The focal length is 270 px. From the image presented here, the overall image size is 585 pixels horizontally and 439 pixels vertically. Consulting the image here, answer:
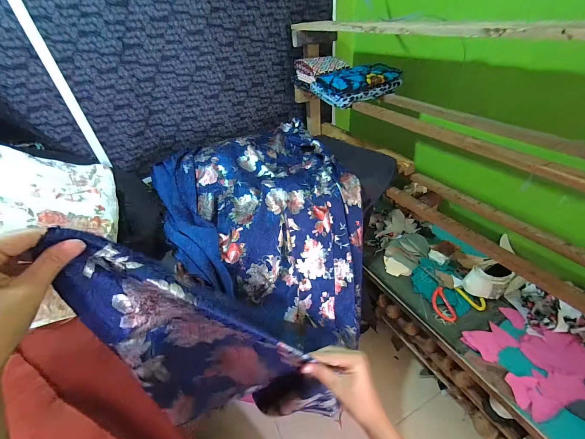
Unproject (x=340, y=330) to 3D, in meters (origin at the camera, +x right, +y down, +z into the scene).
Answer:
(0.155, 0.358, 0.878)

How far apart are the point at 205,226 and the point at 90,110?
2.013 ft

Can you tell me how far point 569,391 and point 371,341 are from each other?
2.706ft

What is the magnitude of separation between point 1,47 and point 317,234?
1.007 meters

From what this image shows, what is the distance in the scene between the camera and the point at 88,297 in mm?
257

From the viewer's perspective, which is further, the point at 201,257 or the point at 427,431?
the point at 427,431

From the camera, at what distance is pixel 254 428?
1.093 metres

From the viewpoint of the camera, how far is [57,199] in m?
0.567

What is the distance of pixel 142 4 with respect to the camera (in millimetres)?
861

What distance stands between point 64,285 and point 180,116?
0.983 metres

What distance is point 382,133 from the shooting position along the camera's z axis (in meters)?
1.547

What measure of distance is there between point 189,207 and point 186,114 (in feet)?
1.703

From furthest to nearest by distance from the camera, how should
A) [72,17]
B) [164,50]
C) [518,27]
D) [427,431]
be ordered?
1. [427,431]
2. [164,50]
3. [72,17]
4. [518,27]

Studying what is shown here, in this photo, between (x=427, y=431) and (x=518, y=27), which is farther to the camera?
(x=427, y=431)

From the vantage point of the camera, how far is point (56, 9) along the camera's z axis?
2.495 ft

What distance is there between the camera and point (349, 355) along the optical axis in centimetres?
37.6

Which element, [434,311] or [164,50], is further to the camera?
[164,50]

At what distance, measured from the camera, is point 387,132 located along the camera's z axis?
1.524 meters

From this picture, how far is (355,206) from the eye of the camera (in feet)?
2.895

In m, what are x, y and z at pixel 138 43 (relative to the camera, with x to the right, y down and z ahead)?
(-0.510, -0.580, 0.900)

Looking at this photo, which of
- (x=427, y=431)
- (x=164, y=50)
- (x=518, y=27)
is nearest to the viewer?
(x=518, y=27)

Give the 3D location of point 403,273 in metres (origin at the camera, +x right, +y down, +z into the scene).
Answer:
(0.372, 0.182, 0.917)

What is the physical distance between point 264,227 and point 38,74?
2.641 feet
